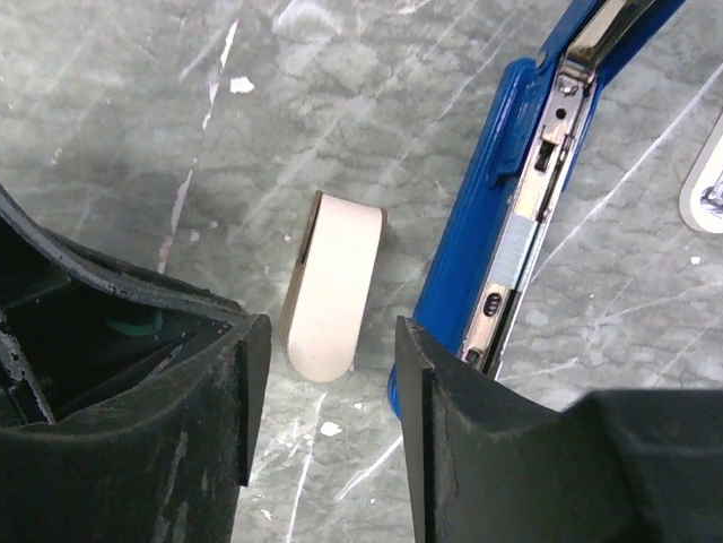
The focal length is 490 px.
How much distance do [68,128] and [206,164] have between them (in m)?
0.052

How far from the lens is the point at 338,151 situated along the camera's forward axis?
191mm

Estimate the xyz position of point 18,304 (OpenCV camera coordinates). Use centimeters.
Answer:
(-7.6, 0.7, 10.6)

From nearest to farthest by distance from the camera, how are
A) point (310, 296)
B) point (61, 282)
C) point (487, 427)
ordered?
point (487, 427) → point (61, 282) → point (310, 296)

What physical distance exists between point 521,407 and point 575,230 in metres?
0.147

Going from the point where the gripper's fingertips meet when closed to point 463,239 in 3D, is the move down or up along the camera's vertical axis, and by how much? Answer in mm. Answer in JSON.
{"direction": "up", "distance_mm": 30}

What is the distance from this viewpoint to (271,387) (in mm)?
201

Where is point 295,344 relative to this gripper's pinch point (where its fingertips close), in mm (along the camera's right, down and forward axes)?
(-12, 5, 8)

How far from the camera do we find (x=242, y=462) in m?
0.120

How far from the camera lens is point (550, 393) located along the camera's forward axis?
0.213m

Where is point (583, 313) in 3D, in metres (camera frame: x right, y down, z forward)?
(0.094, 0.018, 0.210)

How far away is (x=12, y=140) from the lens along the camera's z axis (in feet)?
0.586

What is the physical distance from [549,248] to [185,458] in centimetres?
17.0

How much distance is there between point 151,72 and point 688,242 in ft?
0.750

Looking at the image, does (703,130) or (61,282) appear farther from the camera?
(703,130)

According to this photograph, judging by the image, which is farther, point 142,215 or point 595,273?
point 595,273

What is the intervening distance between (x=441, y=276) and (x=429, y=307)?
0.013m

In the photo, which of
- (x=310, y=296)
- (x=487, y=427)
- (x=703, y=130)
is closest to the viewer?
(x=487, y=427)

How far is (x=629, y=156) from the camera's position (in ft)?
0.666

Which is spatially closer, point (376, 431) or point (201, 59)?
point (201, 59)

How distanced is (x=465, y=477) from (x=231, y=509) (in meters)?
0.066

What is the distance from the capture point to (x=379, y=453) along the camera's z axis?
210 millimetres

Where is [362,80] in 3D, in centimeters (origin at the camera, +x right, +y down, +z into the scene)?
(0.0, -7.3, 18.8)

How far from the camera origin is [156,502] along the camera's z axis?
6.8cm

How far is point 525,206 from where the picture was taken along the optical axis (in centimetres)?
17.3

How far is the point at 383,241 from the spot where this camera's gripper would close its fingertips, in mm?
60

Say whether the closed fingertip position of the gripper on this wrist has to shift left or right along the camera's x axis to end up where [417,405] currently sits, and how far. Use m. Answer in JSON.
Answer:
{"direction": "right", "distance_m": 0.021}
